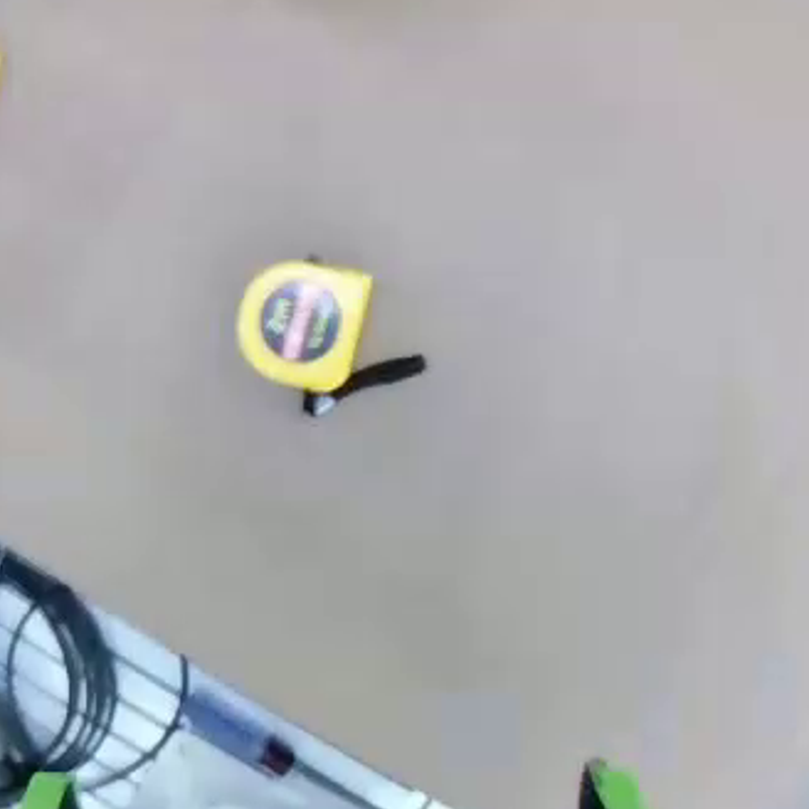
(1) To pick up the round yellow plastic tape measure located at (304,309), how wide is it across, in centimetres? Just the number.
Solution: 5.9
